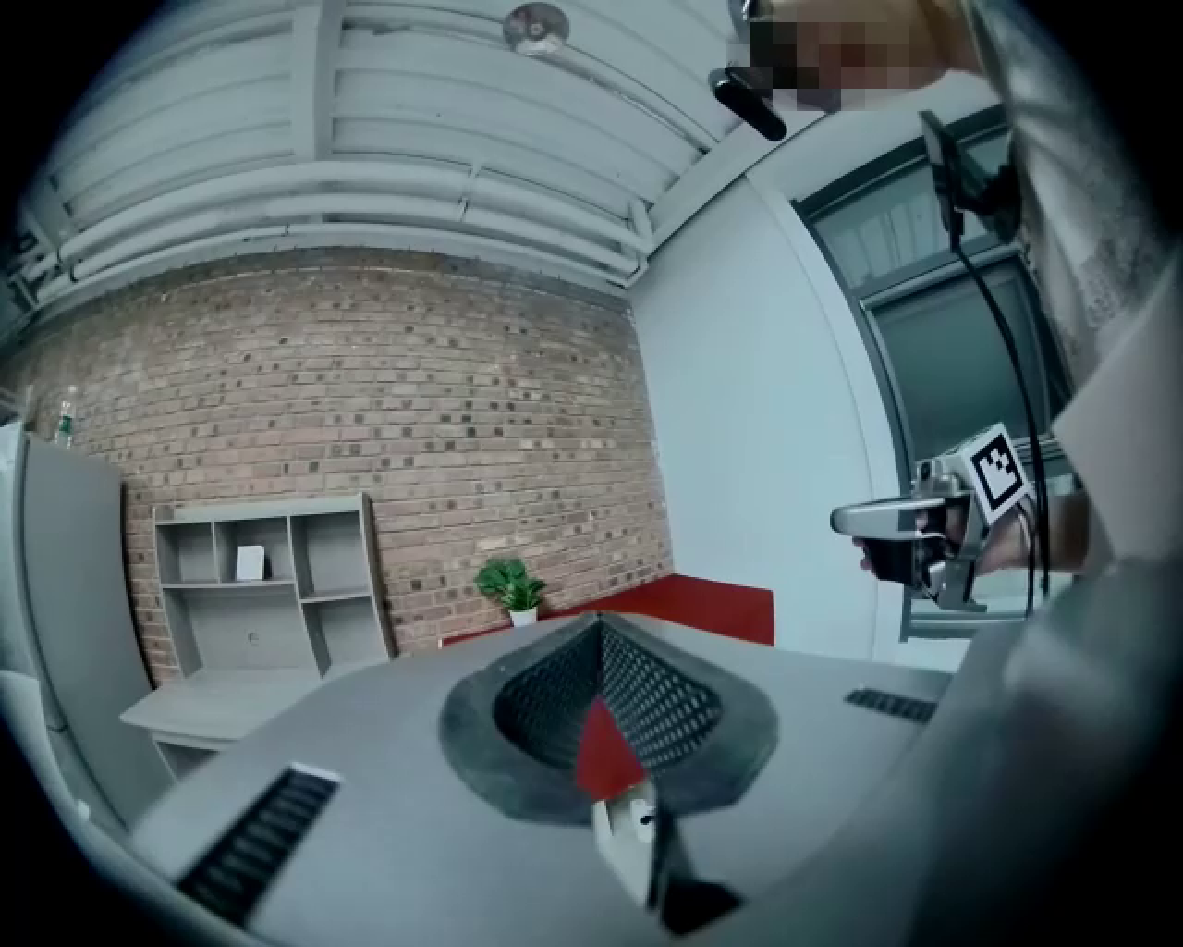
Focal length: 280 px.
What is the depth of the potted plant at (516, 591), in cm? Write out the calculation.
True size ~ 26.5 cm
Opposite edges: (487, 562), (537, 612)
Size in pixels = sqrt((537 - 487)**2 + (612 - 562)**2) = 71 px
Depth = focal length * true size / size in pixels = 280 * 26.5 / 71 = 104.5 cm
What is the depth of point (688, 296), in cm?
138.0
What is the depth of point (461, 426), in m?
1.104
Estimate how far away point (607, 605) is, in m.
1.194
